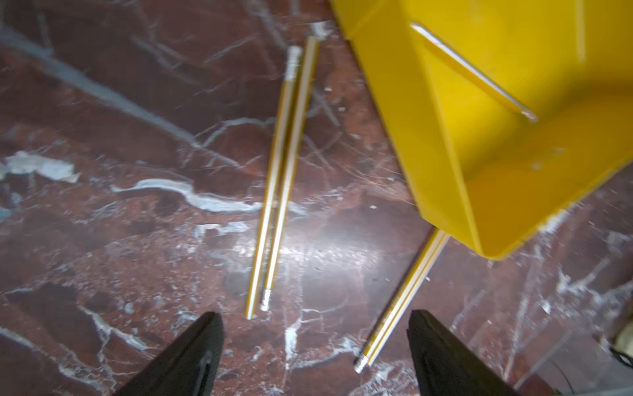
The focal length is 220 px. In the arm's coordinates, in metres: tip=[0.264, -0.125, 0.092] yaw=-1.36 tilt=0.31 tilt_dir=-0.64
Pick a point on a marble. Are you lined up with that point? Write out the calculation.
Marble: at (139, 87)
Spot straight below the gripper: (289, 236)
Offset right in the image ≈ -0.084 m
Offset up in the image ≈ 0.098 m
Image right, in the arm's axes = (cos(yaw), sin(yaw)) = (cos(-1.36), sin(-1.36)) = (0.209, -0.978)
Image up, in the arm's axes = (-sin(yaw), cos(yaw)) = (0.978, 0.209)
Move = offset right × image right + offset up × image up = -0.084 × (0.209, -0.978) + 0.098 × (0.978, 0.209) = (0.078, 0.103) m
Target = tip + move = (0.264, -0.125) + (0.078, 0.103) = (0.342, -0.022) m
Distance to move = √(0.078² + 0.103²) = 0.129 m
Lined up (within 0.02 m)? 0.129 ≥ 0.02, so no
